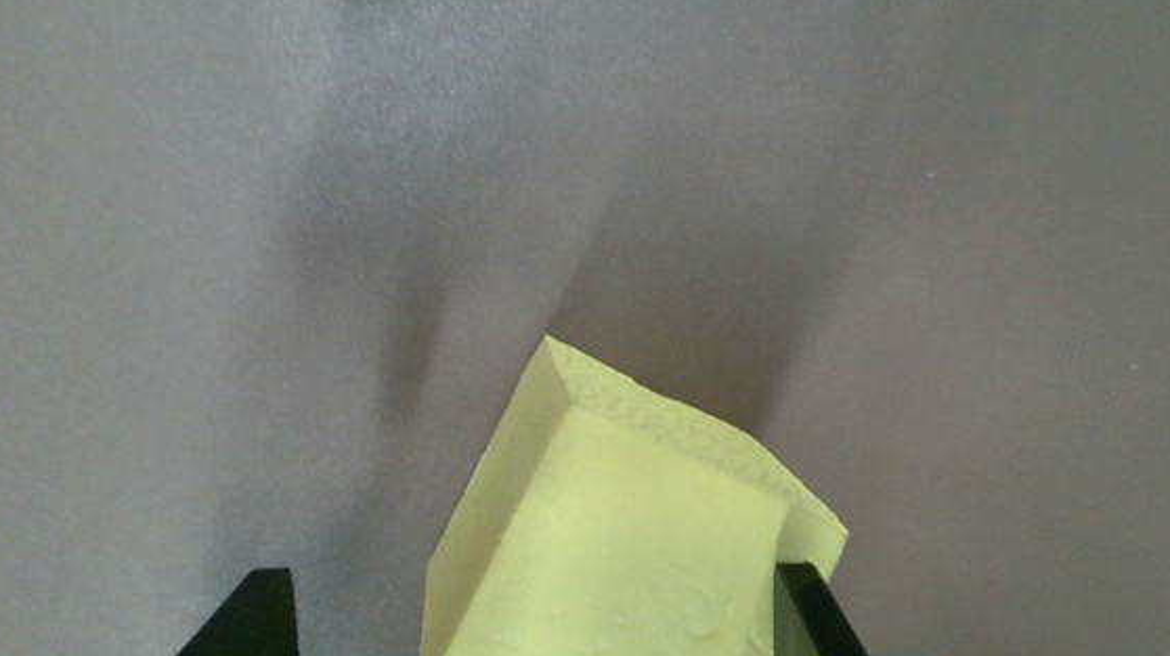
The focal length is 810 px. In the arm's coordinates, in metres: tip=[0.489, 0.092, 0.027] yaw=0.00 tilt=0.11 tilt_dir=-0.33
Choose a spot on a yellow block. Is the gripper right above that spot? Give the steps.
Yellow block: at (596, 621)
Where the gripper would land: (536, 573)
Error right in the picture ≈ 0.009 m
Error up in the picture ≈ 0.004 m
Picture right, in the arm's axes = (cos(yaw), sin(yaw)) = (cos(0.00), sin(0.00)) = (1.000, 0.000)
Picture up, in the arm's axes = (-sin(yaw), cos(yaw)) = (0.000, 1.000)
Move = error right × picture right + error up × picture up = 0.009 × (1.000, 0.000) + 0.004 × (0.000, 1.000) = (0.009, 0.004) m
New position = tip + move = (0.489, 0.092) + (0.009, 0.004) = (0.498, 0.096) m
Length of the move = √(0.009² + 0.004²) = 0.010 m
Lined up (within 0.02 m)? 0.010 < 0.02, so yes
